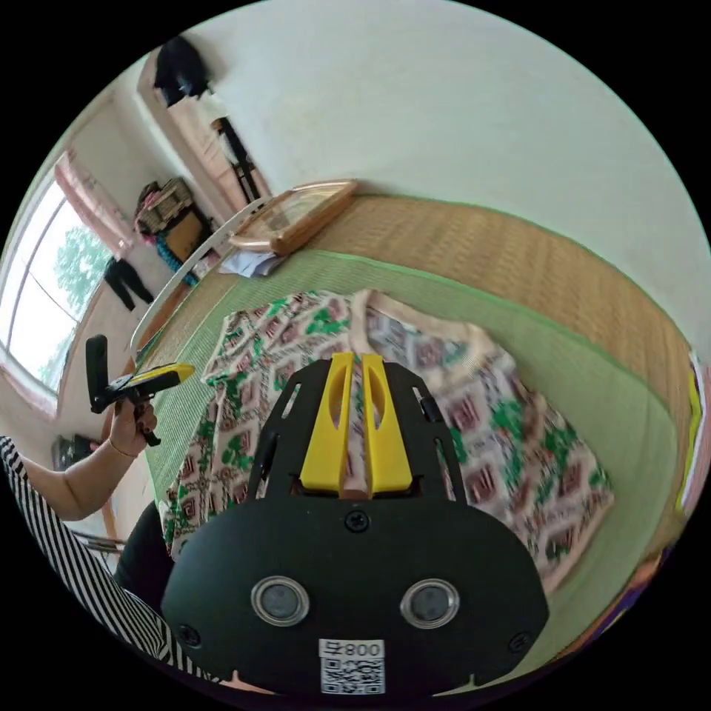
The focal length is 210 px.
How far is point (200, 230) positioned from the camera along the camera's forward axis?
1.51 meters

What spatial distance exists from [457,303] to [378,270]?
0.515 ft

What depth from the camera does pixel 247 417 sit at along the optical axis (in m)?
0.31

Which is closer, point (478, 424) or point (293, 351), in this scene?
point (478, 424)

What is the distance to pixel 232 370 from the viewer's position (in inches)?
14.24

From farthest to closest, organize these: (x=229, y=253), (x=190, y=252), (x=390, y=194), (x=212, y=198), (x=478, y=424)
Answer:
(x=190, y=252) → (x=212, y=198) → (x=229, y=253) → (x=390, y=194) → (x=478, y=424)

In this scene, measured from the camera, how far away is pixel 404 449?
0.07 metres

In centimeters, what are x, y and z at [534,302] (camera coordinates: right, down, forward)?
(27.6, -9.2, 24.9)

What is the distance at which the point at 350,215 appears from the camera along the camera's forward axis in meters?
0.49

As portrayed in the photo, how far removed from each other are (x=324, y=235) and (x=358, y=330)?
1.105 feet

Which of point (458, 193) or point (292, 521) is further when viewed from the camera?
point (458, 193)

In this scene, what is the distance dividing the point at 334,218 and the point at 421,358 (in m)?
0.49

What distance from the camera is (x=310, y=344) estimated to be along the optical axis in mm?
330

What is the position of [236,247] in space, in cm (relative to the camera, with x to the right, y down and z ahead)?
(-42.4, -39.4, 59.0)

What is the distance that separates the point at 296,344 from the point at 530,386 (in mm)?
352

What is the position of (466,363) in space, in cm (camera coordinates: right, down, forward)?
(13.9, 0.3, 24.7)

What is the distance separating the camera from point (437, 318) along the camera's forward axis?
0.29m

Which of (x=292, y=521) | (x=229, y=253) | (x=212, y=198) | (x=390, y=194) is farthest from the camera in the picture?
(x=212, y=198)

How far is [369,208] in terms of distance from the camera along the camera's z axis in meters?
0.49

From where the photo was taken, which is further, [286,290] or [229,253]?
[229,253]

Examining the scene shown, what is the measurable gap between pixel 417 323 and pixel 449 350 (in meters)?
0.06

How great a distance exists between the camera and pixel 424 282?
0.32m

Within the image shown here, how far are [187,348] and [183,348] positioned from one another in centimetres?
3.1
